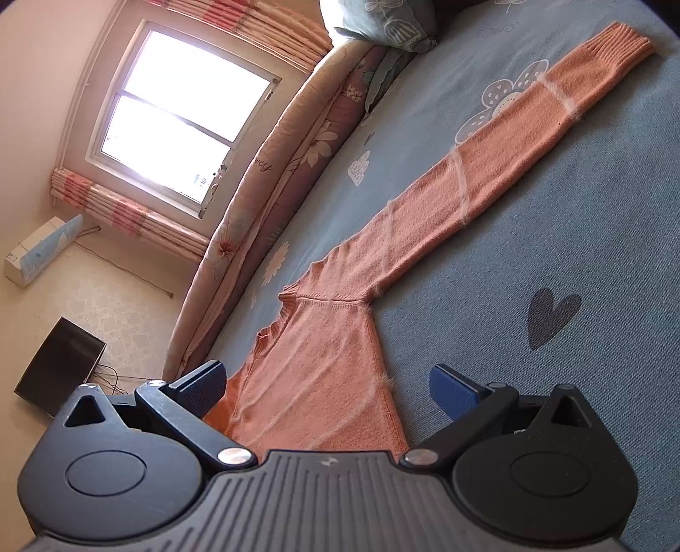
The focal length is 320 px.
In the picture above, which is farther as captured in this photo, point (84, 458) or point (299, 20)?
point (299, 20)

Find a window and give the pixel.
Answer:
[178, 111]

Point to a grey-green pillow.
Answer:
[382,21]

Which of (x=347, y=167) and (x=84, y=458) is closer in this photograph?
(x=84, y=458)

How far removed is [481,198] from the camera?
0.240 meters

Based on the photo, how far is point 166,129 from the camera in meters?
2.250

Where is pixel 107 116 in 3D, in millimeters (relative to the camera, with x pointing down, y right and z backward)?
(-1618, -2045, -2039)

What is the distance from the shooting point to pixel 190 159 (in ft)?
8.008

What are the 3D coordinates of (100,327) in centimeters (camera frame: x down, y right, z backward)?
(28.3, -181.0, -201.9)

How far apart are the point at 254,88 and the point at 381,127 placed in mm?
2103

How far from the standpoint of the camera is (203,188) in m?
2.612

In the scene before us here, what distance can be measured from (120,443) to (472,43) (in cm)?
65.5

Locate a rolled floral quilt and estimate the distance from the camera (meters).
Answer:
(264,169), 0.930 meters

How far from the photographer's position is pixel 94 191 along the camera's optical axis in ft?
7.289

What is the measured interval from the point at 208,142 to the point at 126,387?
2.077 m

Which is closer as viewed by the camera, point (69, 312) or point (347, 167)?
point (347, 167)

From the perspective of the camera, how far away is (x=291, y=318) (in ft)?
1.822

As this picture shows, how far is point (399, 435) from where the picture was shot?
0.683 feet

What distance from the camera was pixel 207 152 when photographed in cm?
241.7

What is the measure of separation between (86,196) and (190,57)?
158.8 centimetres
